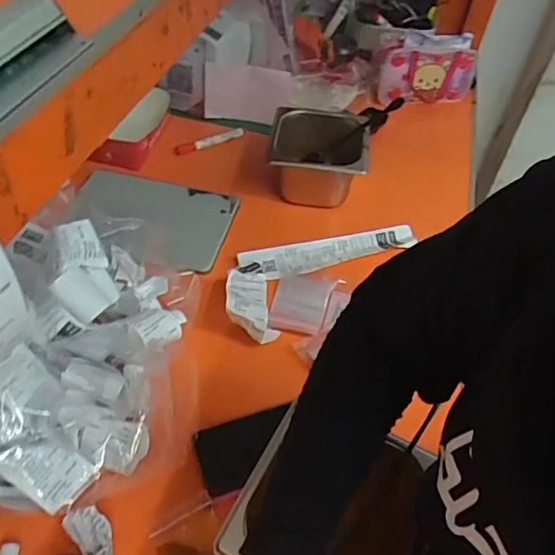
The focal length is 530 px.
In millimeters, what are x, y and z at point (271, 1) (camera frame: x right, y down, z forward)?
(-11, -537, 1058)

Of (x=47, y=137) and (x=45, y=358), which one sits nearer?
(x=47, y=137)

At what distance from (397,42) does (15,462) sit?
107.8 centimetres

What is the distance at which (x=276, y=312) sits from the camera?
728mm

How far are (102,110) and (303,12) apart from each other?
125.2cm

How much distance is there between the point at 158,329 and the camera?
61.5cm

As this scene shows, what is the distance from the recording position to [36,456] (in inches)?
20.00

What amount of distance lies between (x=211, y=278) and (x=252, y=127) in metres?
0.441

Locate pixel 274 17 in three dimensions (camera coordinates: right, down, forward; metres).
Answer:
(-0.006, -0.520, 1.086)

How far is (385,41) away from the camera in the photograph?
1.175m

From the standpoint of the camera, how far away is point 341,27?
4.111ft

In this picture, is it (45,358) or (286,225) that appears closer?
(45,358)

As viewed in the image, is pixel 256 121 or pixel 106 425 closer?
pixel 106 425

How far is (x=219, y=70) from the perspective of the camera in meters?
1.028

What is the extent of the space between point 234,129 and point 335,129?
0.736 feet

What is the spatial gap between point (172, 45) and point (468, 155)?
44.38 inches

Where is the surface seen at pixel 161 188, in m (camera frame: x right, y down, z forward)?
(-0.196, -0.150, 0.910)

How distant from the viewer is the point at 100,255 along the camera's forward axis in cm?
60.8

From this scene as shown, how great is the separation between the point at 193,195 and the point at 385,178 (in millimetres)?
673

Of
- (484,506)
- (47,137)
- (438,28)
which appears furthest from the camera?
(438,28)

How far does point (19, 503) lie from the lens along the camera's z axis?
1.692 feet

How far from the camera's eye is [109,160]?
944mm

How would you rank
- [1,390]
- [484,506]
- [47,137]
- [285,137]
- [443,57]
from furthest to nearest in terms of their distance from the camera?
[443,57], [285,137], [1,390], [47,137], [484,506]
